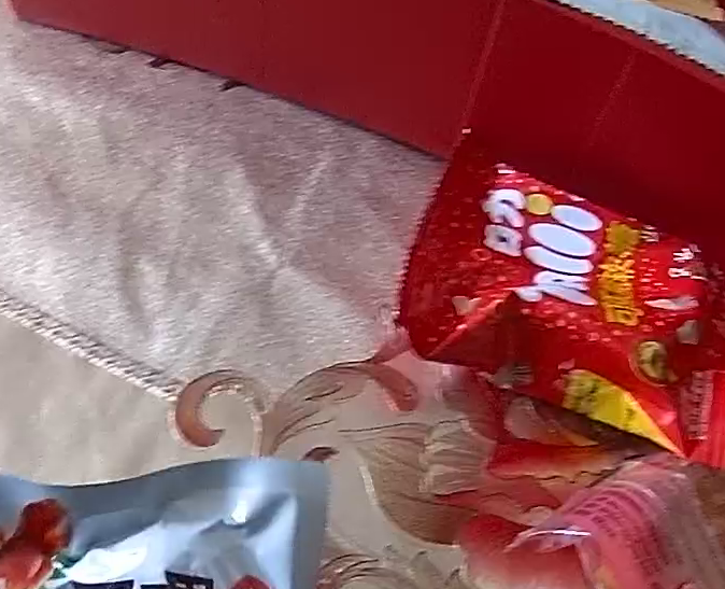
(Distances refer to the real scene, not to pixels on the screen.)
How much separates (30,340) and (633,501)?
152mm

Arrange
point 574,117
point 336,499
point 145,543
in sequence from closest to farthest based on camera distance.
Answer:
point 145,543, point 336,499, point 574,117

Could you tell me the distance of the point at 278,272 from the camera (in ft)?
0.71

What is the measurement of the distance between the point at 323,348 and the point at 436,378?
0.03 metres

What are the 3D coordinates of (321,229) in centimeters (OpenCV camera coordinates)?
(-1.2, -1.8, 22.8)

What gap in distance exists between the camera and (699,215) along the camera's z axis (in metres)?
0.22

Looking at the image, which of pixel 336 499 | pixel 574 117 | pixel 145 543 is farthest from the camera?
pixel 574 117

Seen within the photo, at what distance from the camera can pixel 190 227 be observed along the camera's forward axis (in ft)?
0.73

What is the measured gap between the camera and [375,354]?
20.8 cm

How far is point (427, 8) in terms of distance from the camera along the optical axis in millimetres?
206

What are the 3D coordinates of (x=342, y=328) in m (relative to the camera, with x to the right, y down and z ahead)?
(-0.005, 0.009, 0.211)

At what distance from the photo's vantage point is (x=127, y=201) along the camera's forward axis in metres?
0.23

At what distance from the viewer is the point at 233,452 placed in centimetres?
18.7

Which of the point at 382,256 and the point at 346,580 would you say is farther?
the point at 382,256

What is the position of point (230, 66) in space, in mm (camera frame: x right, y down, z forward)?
(-41, -75, 251)

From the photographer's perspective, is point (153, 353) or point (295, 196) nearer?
point (153, 353)

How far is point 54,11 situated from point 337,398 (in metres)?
0.17

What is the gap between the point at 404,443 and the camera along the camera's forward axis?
0.20 m

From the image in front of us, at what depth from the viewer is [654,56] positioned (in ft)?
0.61

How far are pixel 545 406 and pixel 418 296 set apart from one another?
46mm

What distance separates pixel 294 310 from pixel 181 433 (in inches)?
1.79

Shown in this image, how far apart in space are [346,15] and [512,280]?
87mm
